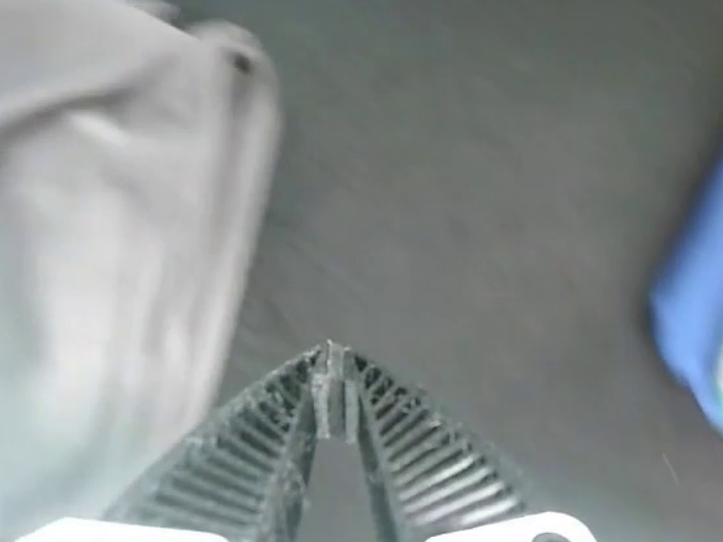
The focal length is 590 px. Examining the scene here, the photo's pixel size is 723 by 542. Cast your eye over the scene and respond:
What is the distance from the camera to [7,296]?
186 millimetres

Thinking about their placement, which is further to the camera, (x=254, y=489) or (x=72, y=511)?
(x=72, y=511)

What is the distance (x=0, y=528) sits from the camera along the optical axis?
18.2cm

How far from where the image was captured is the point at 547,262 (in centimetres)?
19.6

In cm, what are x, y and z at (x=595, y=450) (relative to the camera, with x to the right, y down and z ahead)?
(7.8, 5.9, 19.2)

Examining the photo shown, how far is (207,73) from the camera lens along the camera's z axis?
195mm

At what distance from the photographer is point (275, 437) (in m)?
0.103

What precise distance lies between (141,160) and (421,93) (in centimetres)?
9.4

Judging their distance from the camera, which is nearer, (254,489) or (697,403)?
(254,489)

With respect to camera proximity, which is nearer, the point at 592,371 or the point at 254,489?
the point at 254,489

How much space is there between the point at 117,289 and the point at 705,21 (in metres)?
0.221

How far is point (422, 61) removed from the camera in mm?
200

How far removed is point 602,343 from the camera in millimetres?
195

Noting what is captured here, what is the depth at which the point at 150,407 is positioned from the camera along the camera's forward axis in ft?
0.612

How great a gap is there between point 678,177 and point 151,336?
184mm

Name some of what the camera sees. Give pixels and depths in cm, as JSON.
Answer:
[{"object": "blue shirt", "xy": [701, 291], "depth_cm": 18.9}]

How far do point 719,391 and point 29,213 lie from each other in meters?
0.225

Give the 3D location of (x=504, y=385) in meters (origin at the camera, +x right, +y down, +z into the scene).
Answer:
(0.047, 0.038, 0.192)
